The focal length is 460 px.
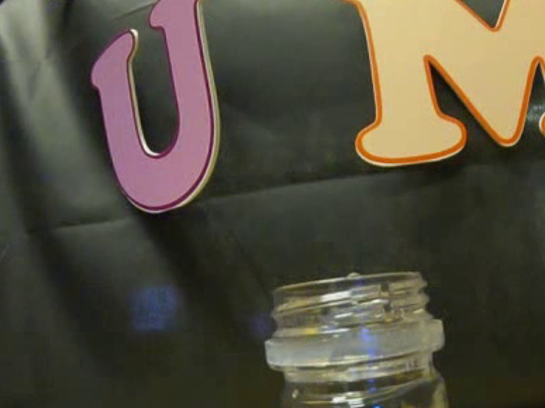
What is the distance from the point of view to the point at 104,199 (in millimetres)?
567

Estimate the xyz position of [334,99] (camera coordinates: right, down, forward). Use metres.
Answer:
(0.062, -0.133, 0.487)

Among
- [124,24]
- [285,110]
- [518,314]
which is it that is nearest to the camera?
[518,314]

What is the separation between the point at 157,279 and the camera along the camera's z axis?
1.718 feet

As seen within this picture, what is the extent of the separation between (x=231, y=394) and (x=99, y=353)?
19.0 centimetres

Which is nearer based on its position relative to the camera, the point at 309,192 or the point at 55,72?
the point at 309,192

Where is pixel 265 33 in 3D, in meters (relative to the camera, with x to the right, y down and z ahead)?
(-0.022, -0.243, 0.529)

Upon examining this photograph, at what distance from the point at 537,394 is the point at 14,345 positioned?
2.332 feet

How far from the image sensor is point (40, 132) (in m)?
0.635

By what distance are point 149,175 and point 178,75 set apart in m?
0.138

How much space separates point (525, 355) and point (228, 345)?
336mm

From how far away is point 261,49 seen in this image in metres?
0.524

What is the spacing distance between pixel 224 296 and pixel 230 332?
0.048 m

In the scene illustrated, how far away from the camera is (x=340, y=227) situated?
1.530 feet

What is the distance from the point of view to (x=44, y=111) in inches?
25.32

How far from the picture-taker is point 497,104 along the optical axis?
0.428 meters

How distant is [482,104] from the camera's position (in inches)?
17.03

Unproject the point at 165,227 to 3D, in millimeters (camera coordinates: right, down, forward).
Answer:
(-128, 26, 530)

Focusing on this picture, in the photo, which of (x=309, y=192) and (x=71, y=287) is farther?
(x=71, y=287)

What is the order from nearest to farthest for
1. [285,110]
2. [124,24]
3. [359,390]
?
1. [359,390]
2. [285,110]
3. [124,24]

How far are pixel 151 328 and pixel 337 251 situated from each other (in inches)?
9.85

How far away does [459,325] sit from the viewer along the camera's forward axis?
1.381ft

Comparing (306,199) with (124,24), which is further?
(124,24)
